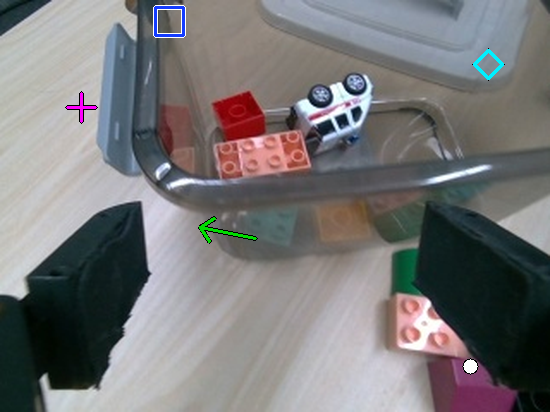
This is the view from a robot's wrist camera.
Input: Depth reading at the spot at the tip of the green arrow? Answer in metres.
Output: around 0.266 m
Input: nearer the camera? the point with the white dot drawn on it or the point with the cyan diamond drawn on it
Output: the point with the white dot drawn on it
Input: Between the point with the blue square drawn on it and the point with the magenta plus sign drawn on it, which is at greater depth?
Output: the point with the magenta plus sign drawn on it
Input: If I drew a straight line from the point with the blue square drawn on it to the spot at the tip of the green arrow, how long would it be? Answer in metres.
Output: around 0.134 m
